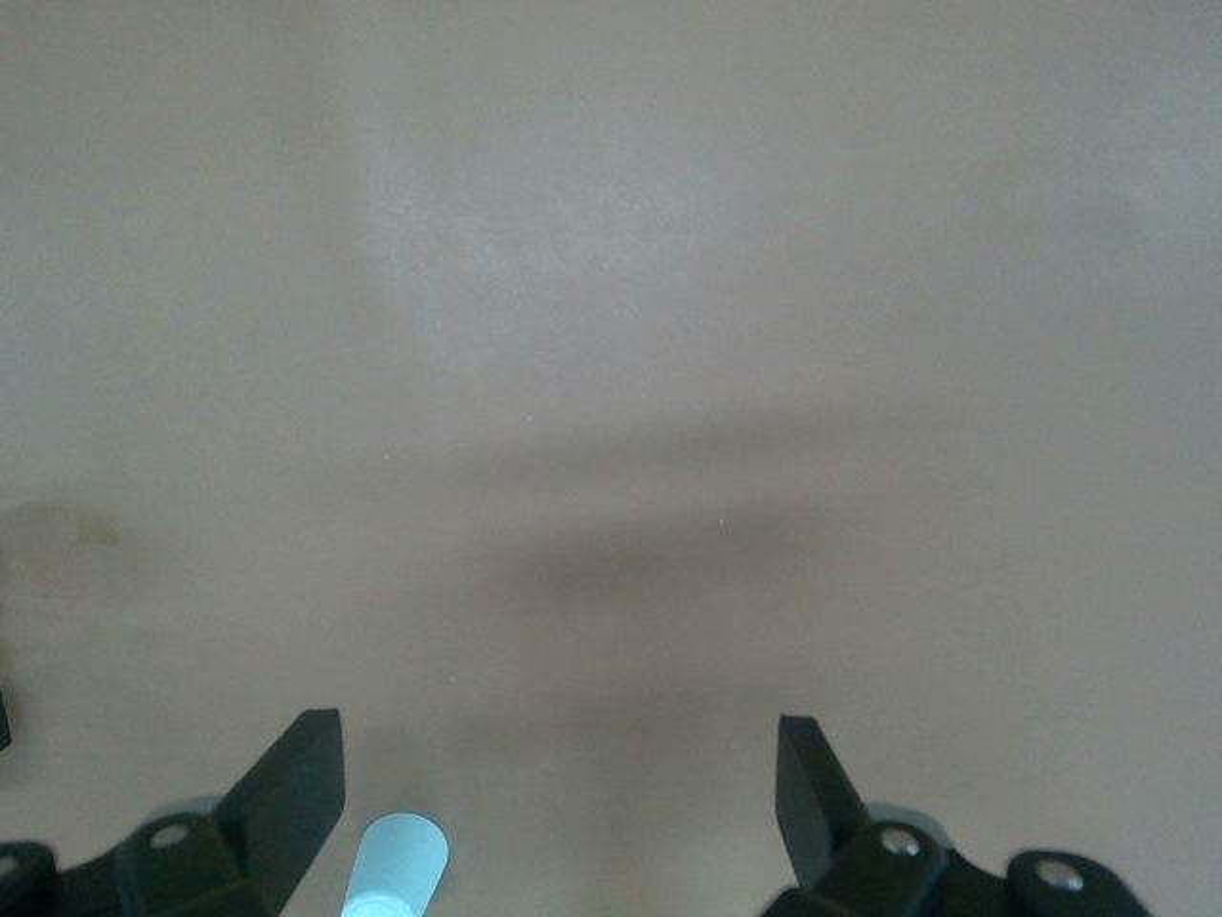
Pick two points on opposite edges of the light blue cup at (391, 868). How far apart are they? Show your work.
Real size: about 7.0 cm
Edges: (355, 859), (438, 881)
Size in pixels = sqrt((438 - 355)^2 + (881 - 859)^2) = 86 px
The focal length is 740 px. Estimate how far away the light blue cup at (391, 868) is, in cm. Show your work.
Depth = focal length * real size / size in pixels = 740 * 7.0 / 86 = 60.2 cm
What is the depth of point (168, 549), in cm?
58.4
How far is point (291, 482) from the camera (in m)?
0.58
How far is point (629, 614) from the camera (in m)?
0.60
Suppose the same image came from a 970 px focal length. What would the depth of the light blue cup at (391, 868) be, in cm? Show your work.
Depth = focal length * real size / size in pixels = 970 * 7.0 / 86 = 79.0 cm
